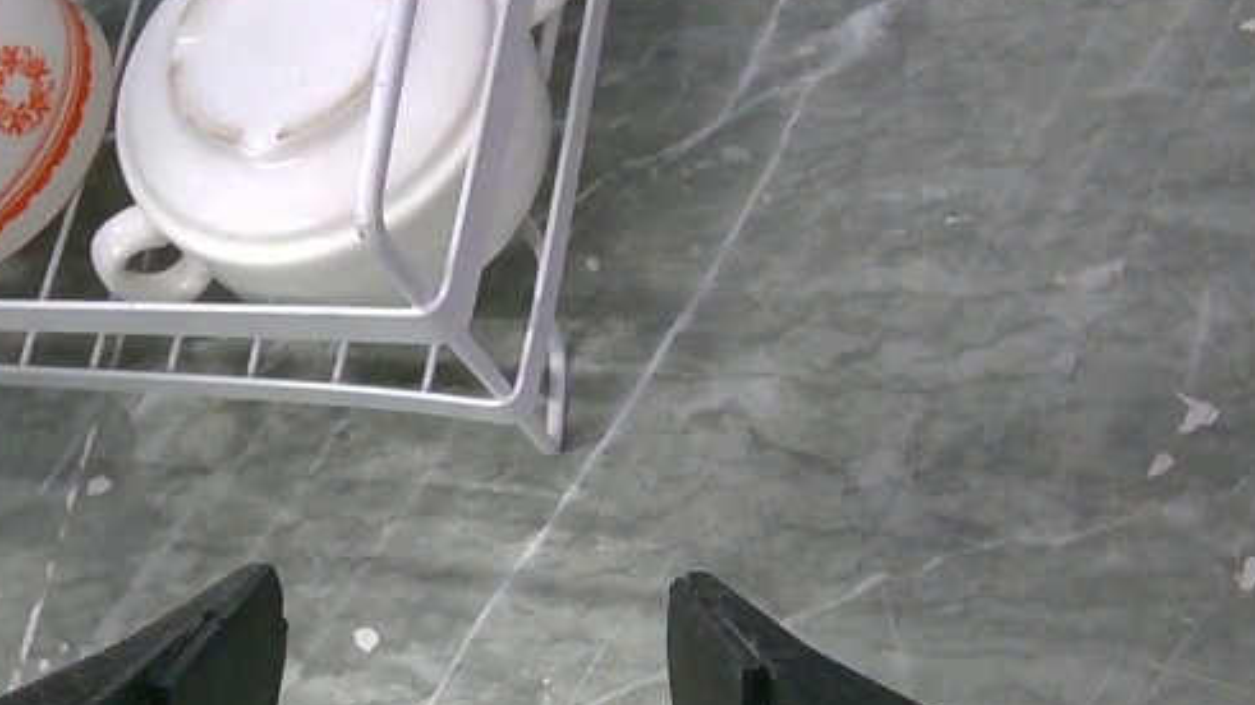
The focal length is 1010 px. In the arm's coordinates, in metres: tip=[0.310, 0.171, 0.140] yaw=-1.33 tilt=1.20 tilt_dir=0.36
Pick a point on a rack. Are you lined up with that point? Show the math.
Rack: pixel (474, 353)
Going straight down, the gripper lands at: (641, 670)
Gap right in the picture ≈ -0.020 m
Gap up in the picture ≈ 0.060 m
Picture right, in the arm's axes = (cos(yaw), sin(yaw)) = (cos(-1.33), sin(-1.33)) = (0.238, -0.971)
Picture up, in the arm's axes = (-sin(yaw), cos(yaw)) = (0.971, 0.238)
Move = gap right * picture right + gap up * picture up = -0.020 * (0.238, -0.971) + 0.060 * (0.971, 0.238) = (0.053, 0.034) m
New position = tip + move = (0.310, 0.171) + (0.053, 0.034) = (0.363, 0.205) m
Length of the move = sqrt(0.053^2 + 0.034^2) = 0.063 m
Lined up (within 0.02 m)? 0.063 >= 0.02, so no
